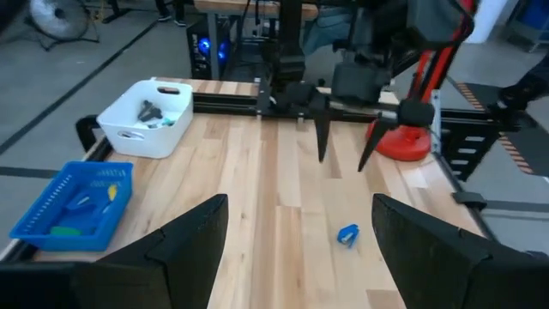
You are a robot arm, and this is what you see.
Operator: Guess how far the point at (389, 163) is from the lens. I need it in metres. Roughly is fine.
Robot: Around 0.6 m
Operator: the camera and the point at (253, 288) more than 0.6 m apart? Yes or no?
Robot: No
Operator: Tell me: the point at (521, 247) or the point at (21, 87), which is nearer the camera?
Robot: The point at (521, 247)
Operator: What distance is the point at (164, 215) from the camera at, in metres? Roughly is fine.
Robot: Around 0.5 m
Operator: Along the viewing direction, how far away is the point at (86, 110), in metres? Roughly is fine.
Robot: Around 2.2 m
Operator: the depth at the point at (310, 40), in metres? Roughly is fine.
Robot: Around 1.9 m
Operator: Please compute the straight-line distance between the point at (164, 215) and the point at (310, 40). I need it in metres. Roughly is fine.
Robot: Around 1.7 m
